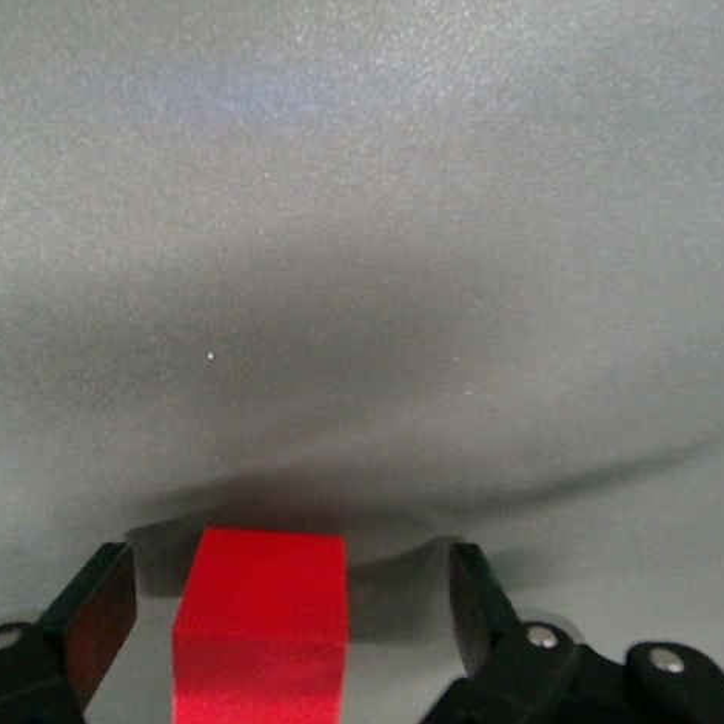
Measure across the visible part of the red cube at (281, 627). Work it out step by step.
Actual span ≈ 3.4 cm
Edges: (173, 627), (348, 627)
Span in pixels = 348 − 173 = 175 px
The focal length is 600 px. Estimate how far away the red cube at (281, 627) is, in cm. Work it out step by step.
Depth = focal length × actual span ÷ span in pixels = 600 × 3.4 ÷ 175 = 11.7 cm
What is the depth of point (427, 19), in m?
0.11
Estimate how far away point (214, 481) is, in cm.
14.1
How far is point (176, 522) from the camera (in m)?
0.14
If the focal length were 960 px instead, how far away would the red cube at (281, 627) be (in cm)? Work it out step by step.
Depth = focal length × actual span ÷ span in pixels = 960 × 3.4 ÷ 175 = 18.7 cm
